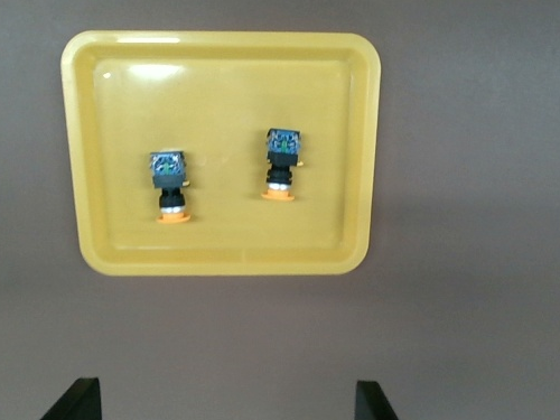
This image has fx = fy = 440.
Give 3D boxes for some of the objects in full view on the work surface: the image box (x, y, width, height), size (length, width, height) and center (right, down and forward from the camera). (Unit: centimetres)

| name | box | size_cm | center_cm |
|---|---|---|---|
| yellow tray | [62, 31, 319, 245] | [33.4, 26.7, 2.8] | [-6.3, -5.5, 49.1] |

